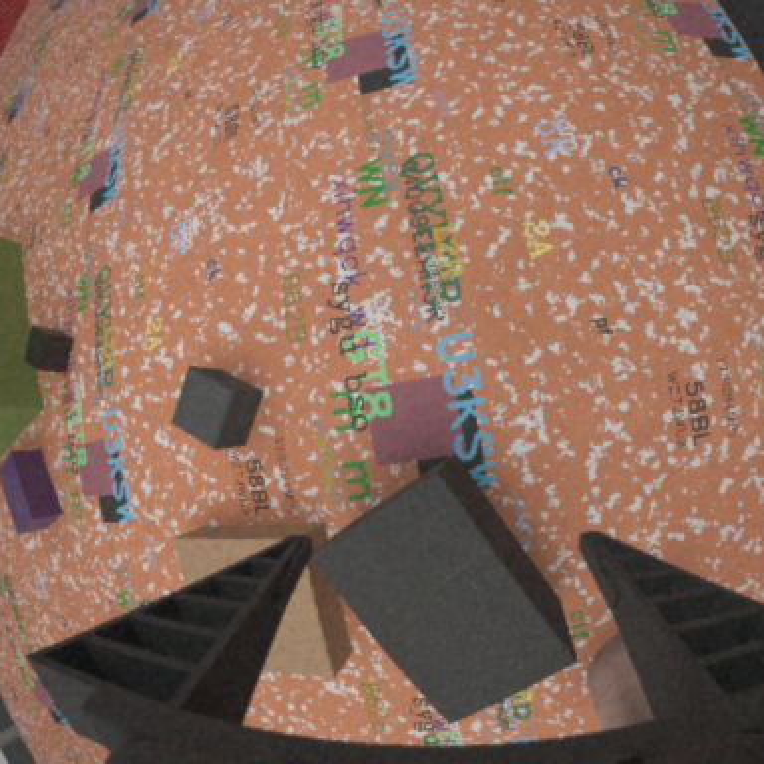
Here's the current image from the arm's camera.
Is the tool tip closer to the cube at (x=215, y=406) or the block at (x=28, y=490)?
The cube is nearest.
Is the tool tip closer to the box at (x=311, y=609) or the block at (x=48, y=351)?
The box is nearest.
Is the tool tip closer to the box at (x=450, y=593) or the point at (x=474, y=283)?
The box at (x=450, y=593) is nearest.
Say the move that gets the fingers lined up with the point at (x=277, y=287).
I'd say 0.11 metres left and 0.07 metres up.
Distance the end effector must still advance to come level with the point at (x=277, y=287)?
I'd say 0.19 metres.
